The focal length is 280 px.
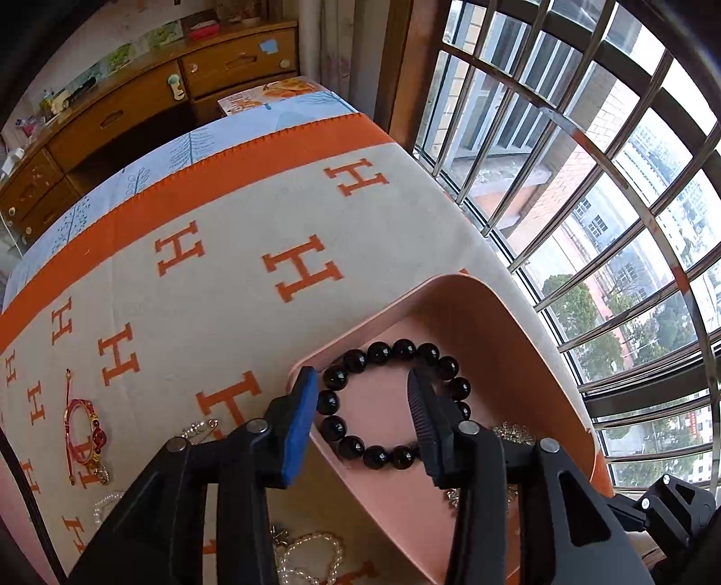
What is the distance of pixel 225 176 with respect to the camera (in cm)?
23.4

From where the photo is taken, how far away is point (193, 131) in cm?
27.3

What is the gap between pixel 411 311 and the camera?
176mm

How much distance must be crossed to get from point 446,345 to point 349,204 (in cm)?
13.9

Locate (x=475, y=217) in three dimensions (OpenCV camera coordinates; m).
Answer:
(0.314, -0.238, 0.676)

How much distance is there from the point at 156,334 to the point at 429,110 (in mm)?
808

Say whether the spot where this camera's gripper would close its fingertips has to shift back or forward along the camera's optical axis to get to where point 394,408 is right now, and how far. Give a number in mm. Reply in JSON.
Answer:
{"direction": "forward", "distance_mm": 31}

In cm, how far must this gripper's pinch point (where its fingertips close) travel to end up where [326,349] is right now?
2.0

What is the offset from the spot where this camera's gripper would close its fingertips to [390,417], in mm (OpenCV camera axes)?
(20, 34, 29)

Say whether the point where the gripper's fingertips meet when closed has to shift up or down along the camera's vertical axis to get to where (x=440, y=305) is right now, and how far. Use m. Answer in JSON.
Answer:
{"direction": "up", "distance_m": 0.035}

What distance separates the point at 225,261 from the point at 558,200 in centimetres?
166.1

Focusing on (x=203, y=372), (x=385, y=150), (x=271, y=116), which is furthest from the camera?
(x=271, y=116)

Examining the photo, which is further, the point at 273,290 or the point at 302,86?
the point at 302,86

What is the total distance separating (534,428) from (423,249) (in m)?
0.160

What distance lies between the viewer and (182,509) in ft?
0.139

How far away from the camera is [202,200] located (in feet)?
0.724

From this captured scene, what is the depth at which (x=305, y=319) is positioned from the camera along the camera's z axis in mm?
184

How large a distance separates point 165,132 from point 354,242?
0.868 meters

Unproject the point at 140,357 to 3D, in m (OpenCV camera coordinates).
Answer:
(-0.166, 0.040, 0.161)

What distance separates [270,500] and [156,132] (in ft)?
3.197

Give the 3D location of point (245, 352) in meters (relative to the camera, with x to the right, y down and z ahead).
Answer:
(-0.075, 0.031, 0.172)

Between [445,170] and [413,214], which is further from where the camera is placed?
[445,170]

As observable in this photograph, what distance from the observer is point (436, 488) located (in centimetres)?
14.2

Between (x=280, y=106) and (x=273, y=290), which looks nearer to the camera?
(x=273, y=290)

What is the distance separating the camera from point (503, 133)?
40.33 inches

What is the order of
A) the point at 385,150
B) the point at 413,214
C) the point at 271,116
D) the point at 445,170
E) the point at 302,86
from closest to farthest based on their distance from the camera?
1. the point at 413,214
2. the point at 385,150
3. the point at 271,116
4. the point at 302,86
5. the point at 445,170

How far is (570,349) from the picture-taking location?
19.60 inches
